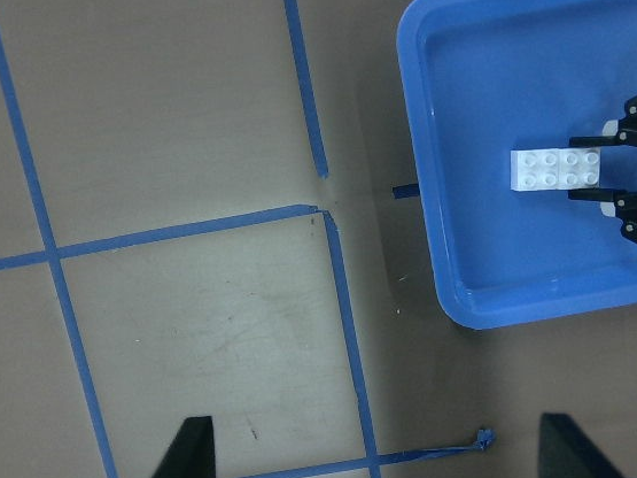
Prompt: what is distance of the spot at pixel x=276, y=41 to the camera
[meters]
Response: 0.424 m

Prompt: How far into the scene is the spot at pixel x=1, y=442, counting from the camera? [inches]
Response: 19.7 in

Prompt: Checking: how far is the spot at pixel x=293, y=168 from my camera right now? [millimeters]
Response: 442 mm

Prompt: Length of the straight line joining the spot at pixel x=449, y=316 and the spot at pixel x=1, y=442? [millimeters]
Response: 423 mm

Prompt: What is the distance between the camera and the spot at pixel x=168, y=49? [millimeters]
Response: 430 mm

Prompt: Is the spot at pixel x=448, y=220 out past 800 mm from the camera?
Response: No

